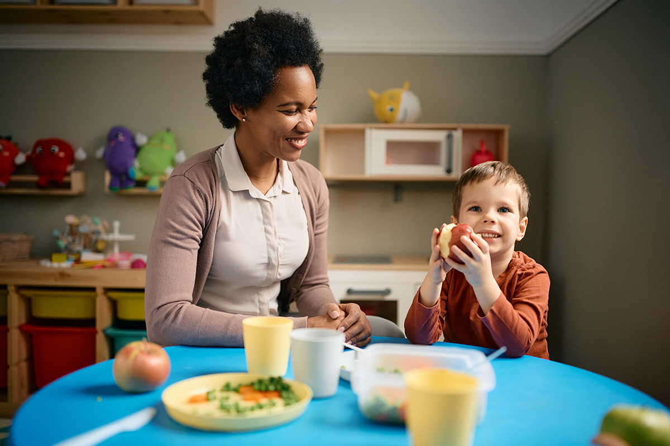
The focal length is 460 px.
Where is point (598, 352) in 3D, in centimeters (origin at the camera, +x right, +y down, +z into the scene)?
(127, 63, 222)

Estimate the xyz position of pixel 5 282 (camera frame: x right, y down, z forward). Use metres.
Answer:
(-1.81, 0.33, 2.52)

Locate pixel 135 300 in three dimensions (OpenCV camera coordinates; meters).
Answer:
(-1.12, 0.44, 2.57)

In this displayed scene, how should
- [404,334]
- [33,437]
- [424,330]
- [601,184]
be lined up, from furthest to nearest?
1. [601,184]
2. [404,334]
3. [424,330]
4. [33,437]

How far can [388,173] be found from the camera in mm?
2797

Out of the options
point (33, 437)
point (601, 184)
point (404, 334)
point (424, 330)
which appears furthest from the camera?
point (601, 184)

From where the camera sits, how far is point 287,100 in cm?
126

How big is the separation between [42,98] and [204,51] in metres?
1.17

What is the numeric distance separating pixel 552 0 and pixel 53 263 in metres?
3.48

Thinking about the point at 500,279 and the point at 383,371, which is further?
the point at 500,279

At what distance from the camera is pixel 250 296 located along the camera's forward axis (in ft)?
4.52

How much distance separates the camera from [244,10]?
310cm

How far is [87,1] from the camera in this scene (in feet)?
9.09

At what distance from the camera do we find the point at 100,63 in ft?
10.3

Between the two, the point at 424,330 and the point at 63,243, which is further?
the point at 63,243

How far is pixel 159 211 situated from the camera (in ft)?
3.80

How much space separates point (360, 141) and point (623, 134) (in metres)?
1.53

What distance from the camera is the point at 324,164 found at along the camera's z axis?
2.89 meters

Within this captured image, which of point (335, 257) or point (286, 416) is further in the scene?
point (335, 257)

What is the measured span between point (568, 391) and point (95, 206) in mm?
3146

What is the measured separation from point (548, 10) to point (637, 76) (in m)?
1.29

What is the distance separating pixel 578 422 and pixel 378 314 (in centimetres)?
205

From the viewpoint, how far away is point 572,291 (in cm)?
252
